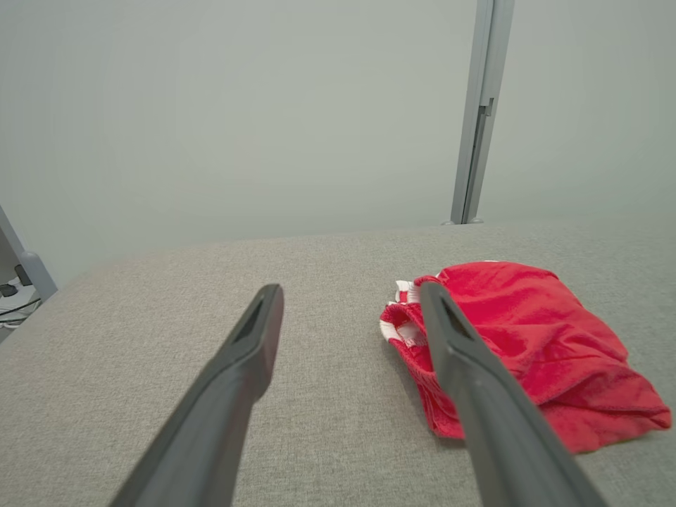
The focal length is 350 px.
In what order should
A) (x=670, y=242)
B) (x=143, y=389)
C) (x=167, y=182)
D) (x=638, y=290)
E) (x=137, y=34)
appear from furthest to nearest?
(x=167, y=182) → (x=137, y=34) → (x=670, y=242) → (x=638, y=290) → (x=143, y=389)

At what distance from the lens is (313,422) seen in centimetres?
23.1

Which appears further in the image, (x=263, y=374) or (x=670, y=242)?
(x=670, y=242)

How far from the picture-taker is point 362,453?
212 millimetres

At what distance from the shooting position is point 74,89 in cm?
60.1

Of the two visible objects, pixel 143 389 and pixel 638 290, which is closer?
pixel 143 389

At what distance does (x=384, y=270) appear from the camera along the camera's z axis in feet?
1.239

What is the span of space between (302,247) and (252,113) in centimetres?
34.6

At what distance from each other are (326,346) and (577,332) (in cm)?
18.0

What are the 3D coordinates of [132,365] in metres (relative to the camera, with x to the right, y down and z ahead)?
(-0.167, 0.091, 0.290)

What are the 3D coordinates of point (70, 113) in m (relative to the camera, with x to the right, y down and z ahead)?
(-0.477, -0.250, 0.620)

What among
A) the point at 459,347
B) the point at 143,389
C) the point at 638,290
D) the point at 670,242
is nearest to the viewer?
the point at 459,347

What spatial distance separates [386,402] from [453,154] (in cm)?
60.3

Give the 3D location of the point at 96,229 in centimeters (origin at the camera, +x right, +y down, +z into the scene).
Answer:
(-50.2, -4.9, 73.8)

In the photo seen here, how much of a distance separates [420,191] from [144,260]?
537mm

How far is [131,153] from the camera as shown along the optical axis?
66.7cm

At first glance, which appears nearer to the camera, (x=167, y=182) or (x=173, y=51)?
(x=173, y=51)

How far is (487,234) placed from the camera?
1.465ft

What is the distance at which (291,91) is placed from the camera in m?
0.632

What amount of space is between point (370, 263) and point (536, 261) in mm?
186

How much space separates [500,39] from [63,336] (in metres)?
0.781

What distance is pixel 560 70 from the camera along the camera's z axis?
24.77 inches

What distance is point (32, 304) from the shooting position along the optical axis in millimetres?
1004
